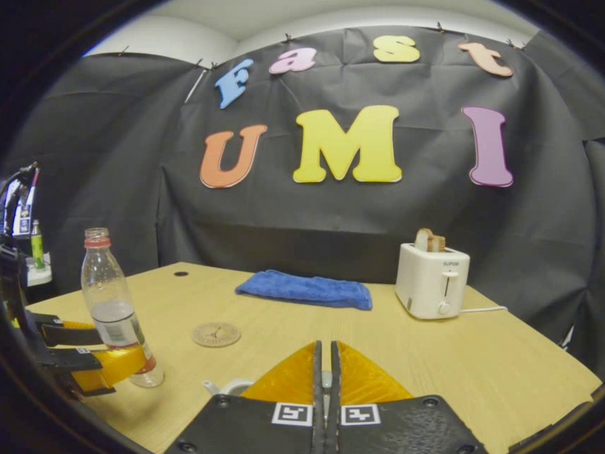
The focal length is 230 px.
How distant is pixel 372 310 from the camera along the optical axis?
1.587 ft

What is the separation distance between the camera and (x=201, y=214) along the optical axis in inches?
35.26

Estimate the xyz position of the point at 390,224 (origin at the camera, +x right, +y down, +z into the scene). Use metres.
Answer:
(0.261, -0.012, 0.633)

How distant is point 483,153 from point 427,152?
18.2 cm

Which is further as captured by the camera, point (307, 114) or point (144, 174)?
point (144, 174)

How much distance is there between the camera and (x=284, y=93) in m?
0.81

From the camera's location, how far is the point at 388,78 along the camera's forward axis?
0.63 meters

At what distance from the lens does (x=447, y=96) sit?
1.738ft

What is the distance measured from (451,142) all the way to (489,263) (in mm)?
445

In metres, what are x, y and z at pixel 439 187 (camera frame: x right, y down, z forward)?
(0.393, -0.138, 0.560)

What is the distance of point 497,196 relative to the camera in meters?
0.48

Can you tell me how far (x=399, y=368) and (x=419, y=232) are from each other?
41.2 centimetres

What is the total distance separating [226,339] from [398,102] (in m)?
0.89

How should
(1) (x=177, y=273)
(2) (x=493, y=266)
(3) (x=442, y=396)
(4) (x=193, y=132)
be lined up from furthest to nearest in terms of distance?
(4) (x=193, y=132), (1) (x=177, y=273), (2) (x=493, y=266), (3) (x=442, y=396)

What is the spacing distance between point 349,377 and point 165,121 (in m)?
1.39

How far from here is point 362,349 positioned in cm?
31.7

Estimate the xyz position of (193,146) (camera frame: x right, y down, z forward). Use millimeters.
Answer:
(-549, -456, 965)

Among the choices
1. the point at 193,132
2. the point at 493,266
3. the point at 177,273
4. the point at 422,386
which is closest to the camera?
the point at 422,386

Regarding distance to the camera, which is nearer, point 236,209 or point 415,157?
point 415,157

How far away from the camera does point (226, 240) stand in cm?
85.4

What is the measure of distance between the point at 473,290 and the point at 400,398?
0.70 meters

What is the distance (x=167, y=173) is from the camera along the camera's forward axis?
3.202 ft

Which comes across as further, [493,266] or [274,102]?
[274,102]
